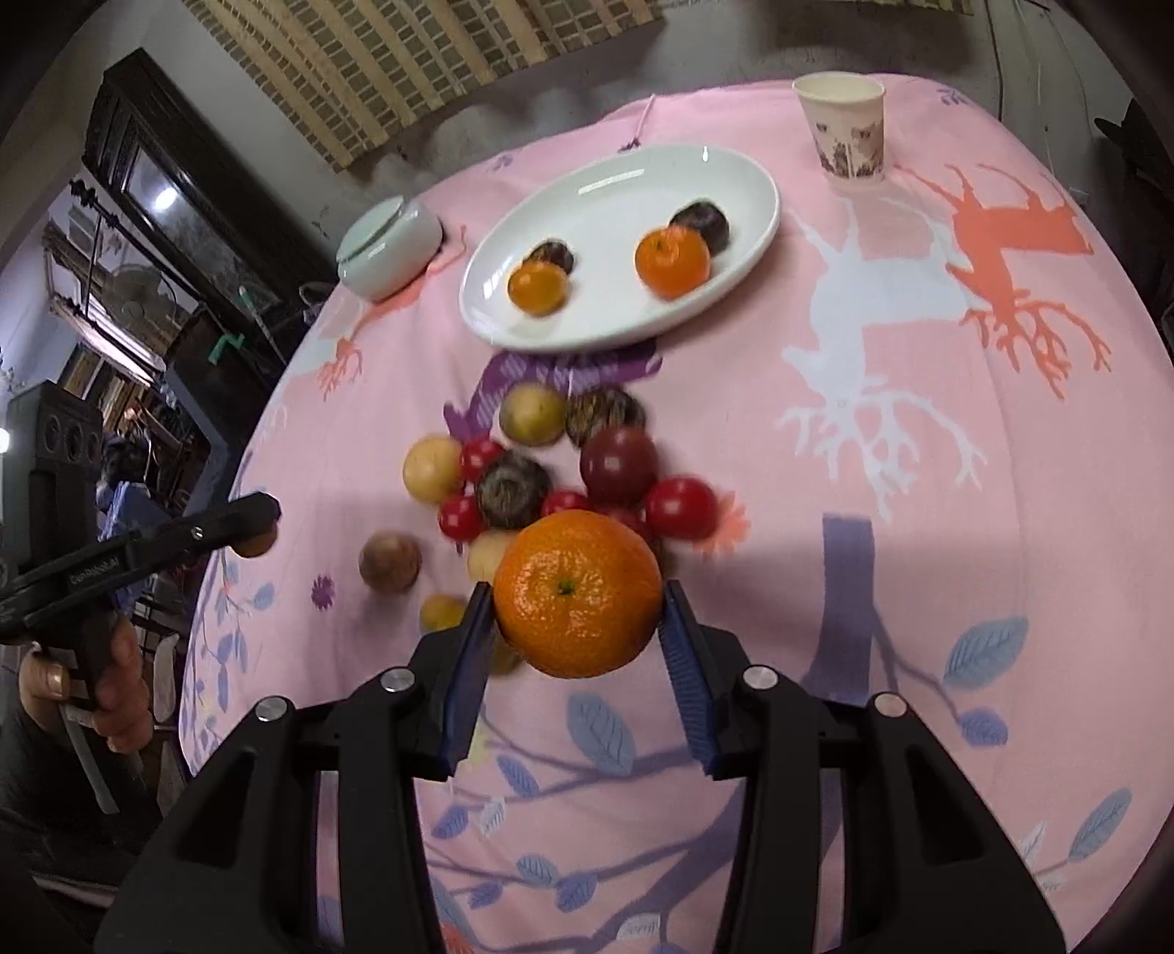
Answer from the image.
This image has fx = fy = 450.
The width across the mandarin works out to 4 cm.
